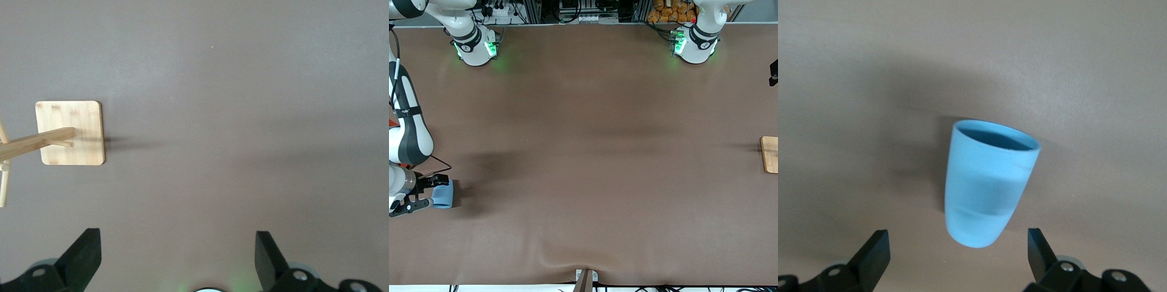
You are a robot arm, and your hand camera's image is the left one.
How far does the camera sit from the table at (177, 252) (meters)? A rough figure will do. 0.70m.
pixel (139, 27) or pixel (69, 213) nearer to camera Pixel (139, 27).
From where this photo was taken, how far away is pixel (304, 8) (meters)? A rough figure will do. 0.57m.
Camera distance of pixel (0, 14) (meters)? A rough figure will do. 0.61m.
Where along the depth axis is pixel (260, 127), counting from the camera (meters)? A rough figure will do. 0.63m.
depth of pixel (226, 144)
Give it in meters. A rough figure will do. 0.64m.
